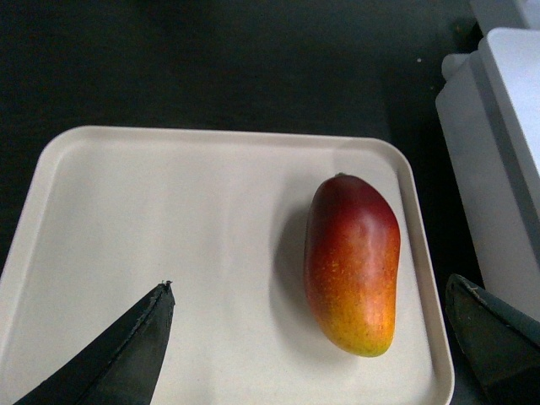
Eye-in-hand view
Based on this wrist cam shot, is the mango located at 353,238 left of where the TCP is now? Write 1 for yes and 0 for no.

0

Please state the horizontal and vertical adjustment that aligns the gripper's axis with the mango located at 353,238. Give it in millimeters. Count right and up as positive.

[38, -50]

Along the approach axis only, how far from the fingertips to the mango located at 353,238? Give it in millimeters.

93

